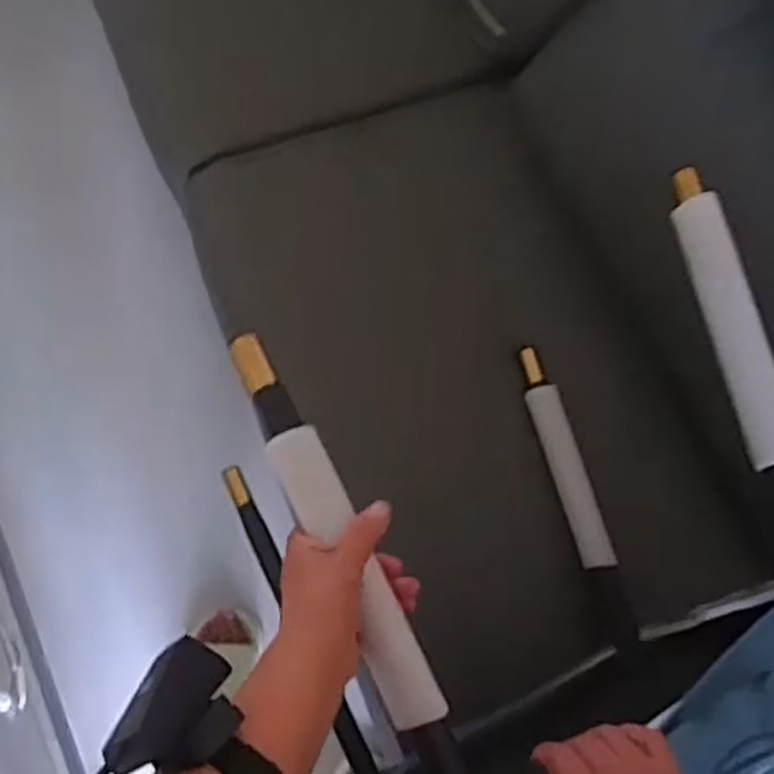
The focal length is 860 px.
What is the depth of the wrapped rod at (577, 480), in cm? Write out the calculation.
Endpoints: (525, 346), (630, 651)
True size ≈ 34.0 cm
Size in pixels = √((630 - 525)² + (651 - 346)²) = 323 px
Depth = focal length × true size / size in pixels = 860 × 34.0 / 323 = 90.5 cm
